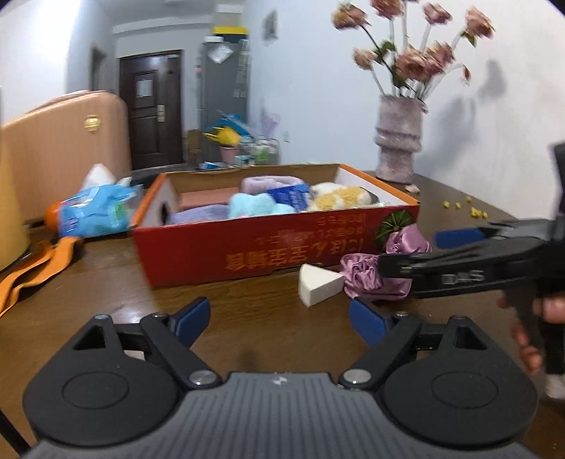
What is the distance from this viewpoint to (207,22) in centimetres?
319.9

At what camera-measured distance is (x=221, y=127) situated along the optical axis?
257.6 centimetres

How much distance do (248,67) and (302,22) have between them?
1.440m

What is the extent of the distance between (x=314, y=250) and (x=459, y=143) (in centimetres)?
69.1

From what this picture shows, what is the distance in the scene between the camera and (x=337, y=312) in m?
0.230

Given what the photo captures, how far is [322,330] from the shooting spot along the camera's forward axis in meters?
0.210

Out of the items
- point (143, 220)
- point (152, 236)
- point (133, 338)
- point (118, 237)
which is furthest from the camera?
point (118, 237)

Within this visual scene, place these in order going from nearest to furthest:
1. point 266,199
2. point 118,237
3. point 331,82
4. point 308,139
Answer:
point 266,199
point 118,237
point 331,82
point 308,139

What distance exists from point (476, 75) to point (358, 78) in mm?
632

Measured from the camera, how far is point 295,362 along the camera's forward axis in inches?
7.08

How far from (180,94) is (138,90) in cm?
75.9

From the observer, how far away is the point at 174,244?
0.756 feet

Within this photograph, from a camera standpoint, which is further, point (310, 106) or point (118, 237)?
point (310, 106)

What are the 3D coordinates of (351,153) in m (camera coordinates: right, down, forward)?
(0.343, -0.404, 1.223)

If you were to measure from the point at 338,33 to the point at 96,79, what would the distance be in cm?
343.9

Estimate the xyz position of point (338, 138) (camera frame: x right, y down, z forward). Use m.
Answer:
(0.301, -0.506, 1.297)

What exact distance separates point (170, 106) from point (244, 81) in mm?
1982

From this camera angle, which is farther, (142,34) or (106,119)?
(142,34)

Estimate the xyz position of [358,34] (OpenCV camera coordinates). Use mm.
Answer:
(362, -942, 931)

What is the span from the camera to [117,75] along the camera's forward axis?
3.233 m

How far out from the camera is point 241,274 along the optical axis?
0.880 feet

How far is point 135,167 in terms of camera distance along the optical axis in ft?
13.364

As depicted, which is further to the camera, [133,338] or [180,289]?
[180,289]
